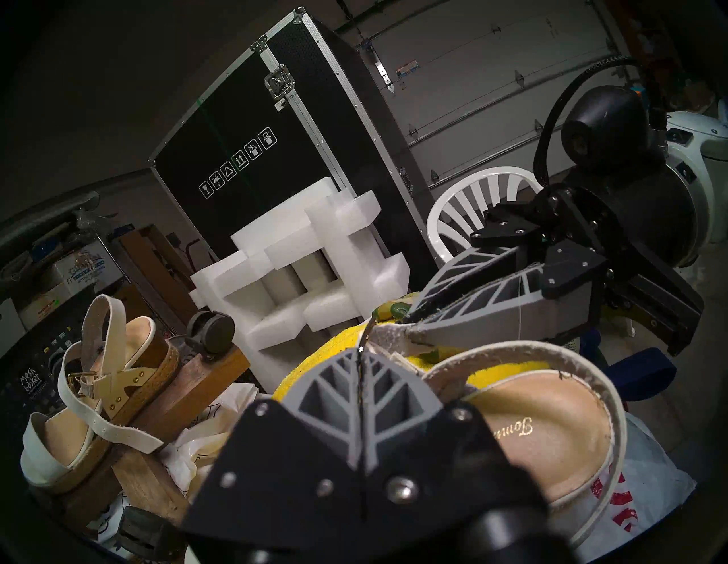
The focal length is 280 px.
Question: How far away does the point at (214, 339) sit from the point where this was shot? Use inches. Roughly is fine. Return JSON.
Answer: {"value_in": 11}

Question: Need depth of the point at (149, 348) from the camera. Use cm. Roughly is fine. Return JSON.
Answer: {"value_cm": 25}

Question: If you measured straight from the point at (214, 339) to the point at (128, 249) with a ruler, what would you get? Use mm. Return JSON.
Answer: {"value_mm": 2733}

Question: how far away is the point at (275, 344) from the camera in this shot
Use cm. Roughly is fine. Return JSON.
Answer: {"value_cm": 118}

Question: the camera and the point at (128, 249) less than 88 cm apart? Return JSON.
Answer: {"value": false}

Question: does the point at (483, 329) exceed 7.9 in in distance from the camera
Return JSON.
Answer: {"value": false}

